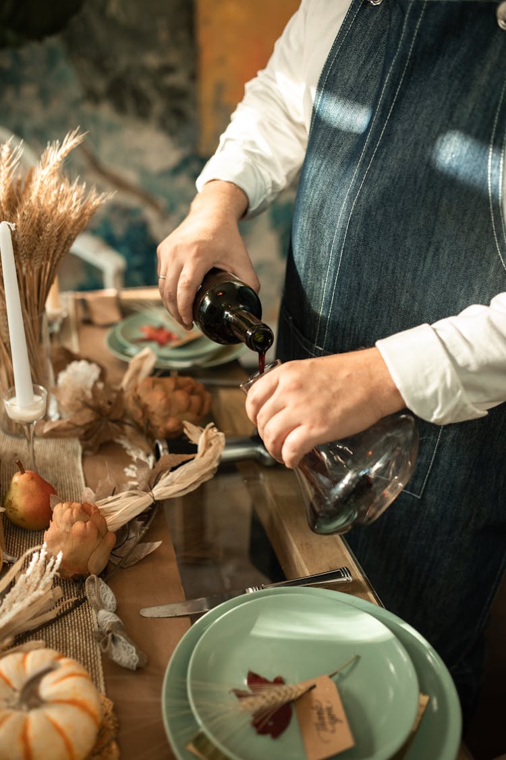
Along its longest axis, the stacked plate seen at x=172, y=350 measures 21.4 centimeters.
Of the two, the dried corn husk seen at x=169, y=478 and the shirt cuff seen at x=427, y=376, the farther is the dried corn husk.
